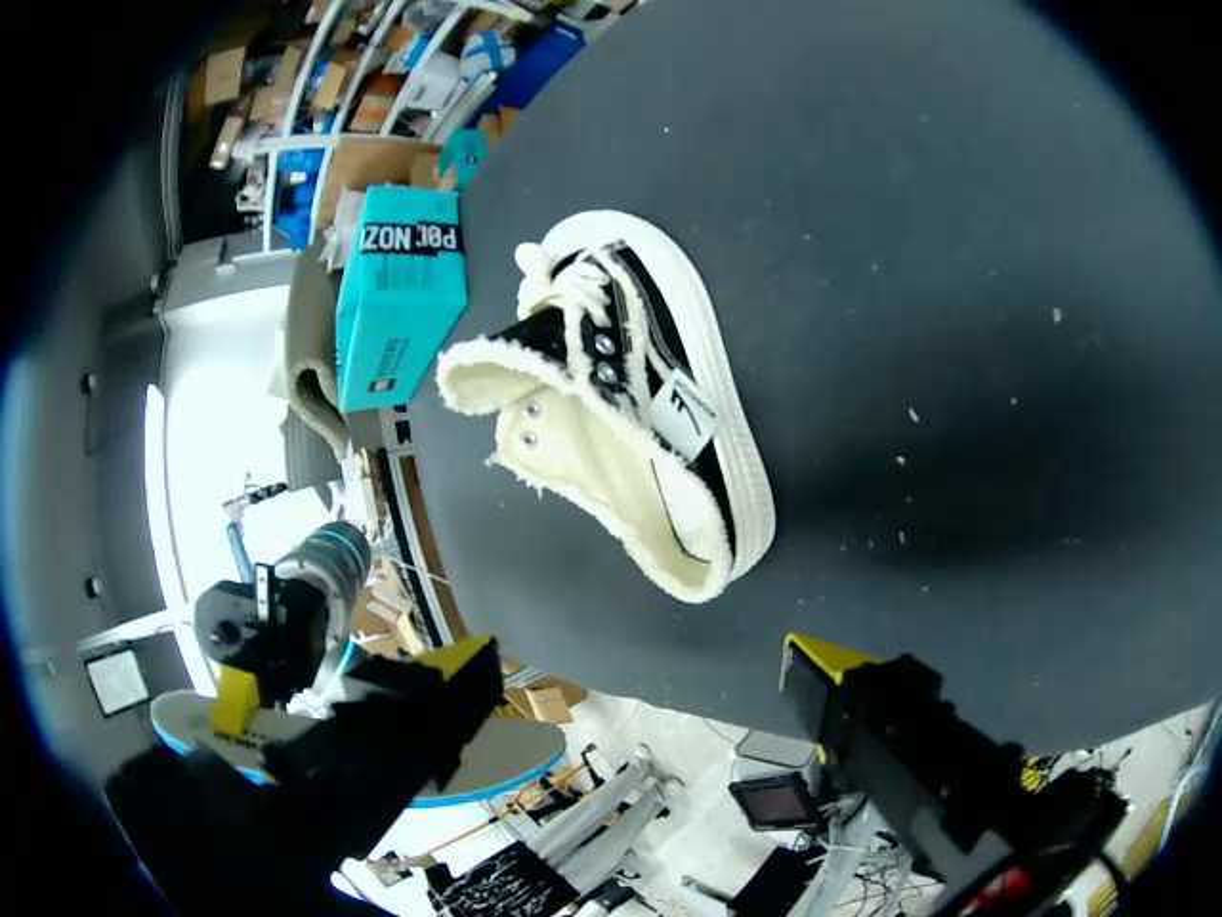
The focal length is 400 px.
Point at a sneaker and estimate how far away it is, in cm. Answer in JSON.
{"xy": [608, 390], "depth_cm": 16.5}
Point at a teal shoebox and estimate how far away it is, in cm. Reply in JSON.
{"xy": [401, 306], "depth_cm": 38.3}
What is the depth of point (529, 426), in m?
0.222
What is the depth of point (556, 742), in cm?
18.6
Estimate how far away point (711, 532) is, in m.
0.193
